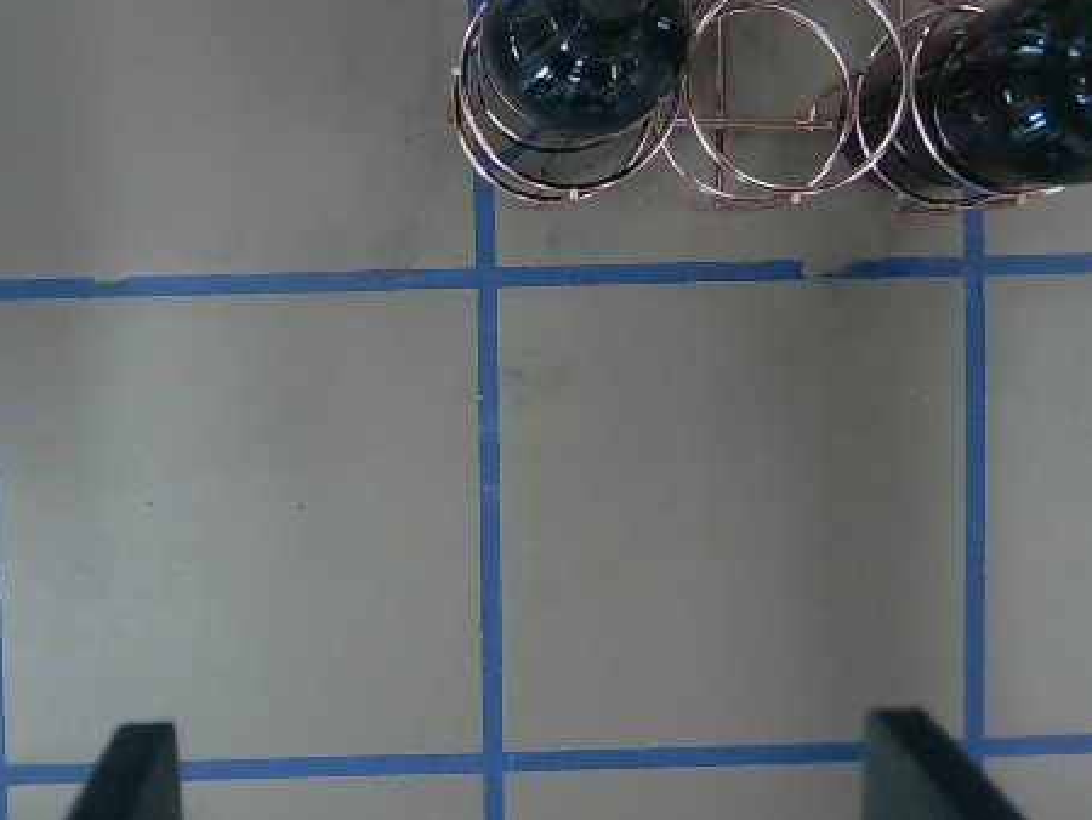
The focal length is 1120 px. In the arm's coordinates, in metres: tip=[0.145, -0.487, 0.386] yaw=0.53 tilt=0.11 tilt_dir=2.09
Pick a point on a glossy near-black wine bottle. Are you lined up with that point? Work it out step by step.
Glossy near-black wine bottle: pixel (588, 10)
Spot straight below the gripper: (458, 462)
Gap right in the image ≈ 0.037 m
Gap up in the image ≈ 0.157 m
Image right, in the arm's axes = (cos(yaw), sin(yaw)) = (cos(0.53), sin(0.53)) = (0.863, 0.506)
Image up, in the arm's axes = (-sin(yaw), cos(yaw)) = (-0.506, 0.863)
Move = gap right × image right + gap up × image up = 0.037 × (0.863, 0.506) + 0.157 × (-0.506, 0.863) = (-0.048, 0.154) m
Goal = tip + move = (0.145, -0.487) + (-0.048, 0.154) = (0.097, -0.333) m
Length of the move = √((-0.048)² + 0.154²) = 0.161 m
Lined up (within 0.02 m)? 0.161 ≥ 0.02, so no
